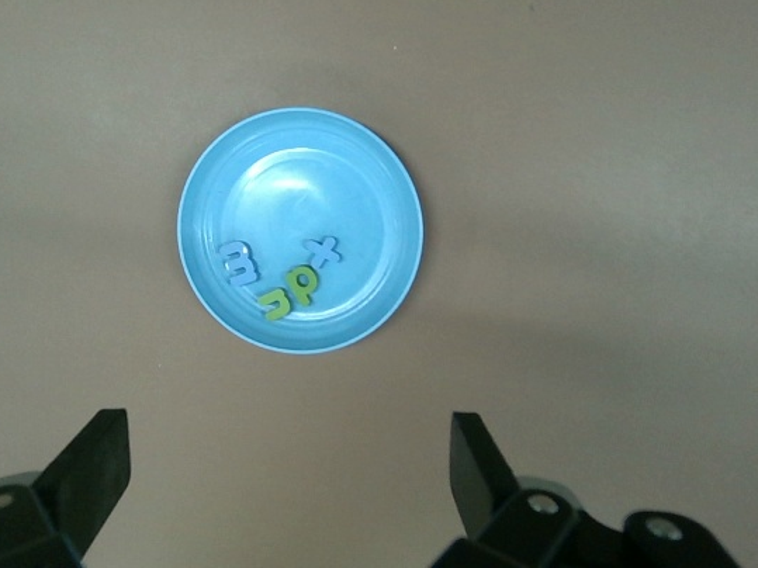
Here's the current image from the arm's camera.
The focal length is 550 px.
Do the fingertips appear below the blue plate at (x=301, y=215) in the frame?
yes
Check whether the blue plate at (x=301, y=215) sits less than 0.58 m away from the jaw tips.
yes
